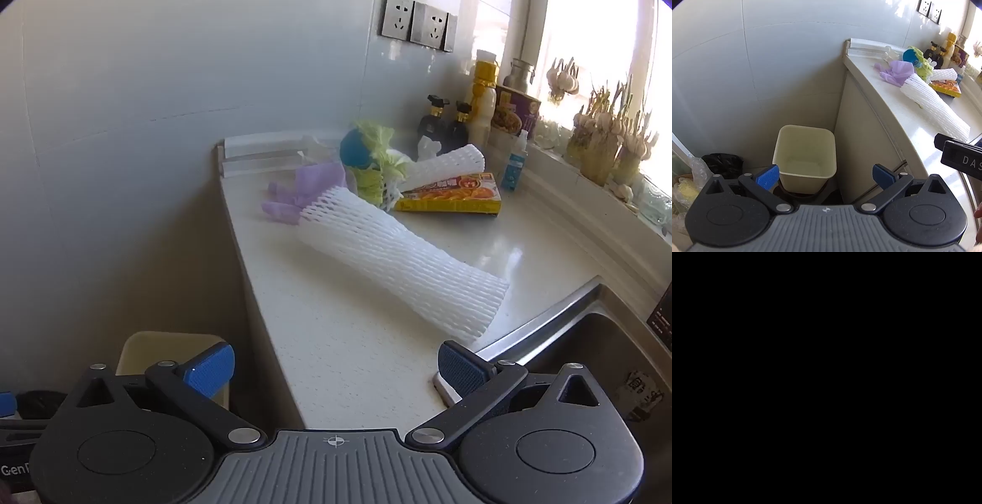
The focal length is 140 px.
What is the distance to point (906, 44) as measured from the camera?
0.440m

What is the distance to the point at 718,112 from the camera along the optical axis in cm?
46.5

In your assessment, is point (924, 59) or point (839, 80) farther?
point (839, 80)

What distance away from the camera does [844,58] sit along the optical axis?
0.442 m

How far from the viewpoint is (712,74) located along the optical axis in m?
0.337

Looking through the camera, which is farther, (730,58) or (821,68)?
(821,68)

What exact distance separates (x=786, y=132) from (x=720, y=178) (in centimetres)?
49.7

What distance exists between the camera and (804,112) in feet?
2.012

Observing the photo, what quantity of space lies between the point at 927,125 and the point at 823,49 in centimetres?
37.6

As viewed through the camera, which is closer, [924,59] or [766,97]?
[924,59]

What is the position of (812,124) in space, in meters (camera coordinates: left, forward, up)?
(0.069, 0.687, 0.031)

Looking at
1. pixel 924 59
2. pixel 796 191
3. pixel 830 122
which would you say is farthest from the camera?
pixel 830 122

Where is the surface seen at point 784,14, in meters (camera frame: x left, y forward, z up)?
(0.117, 0.283, 0.324)

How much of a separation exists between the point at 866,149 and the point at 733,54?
52.4cm

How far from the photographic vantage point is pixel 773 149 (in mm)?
768

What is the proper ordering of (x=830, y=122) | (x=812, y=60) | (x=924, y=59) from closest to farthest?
1. (x=924, y=59)
2. (x=812, y=60)
3. (x=830, y=122)

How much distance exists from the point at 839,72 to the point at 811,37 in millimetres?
173

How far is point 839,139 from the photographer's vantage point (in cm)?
69.6

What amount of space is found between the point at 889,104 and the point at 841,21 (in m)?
0.299

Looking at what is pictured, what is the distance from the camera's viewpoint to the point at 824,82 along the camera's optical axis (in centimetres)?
51.6

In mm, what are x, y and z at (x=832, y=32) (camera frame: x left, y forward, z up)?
(-18, 367, 307)

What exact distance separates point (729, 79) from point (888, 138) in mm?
519

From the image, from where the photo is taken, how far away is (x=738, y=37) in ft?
0.944
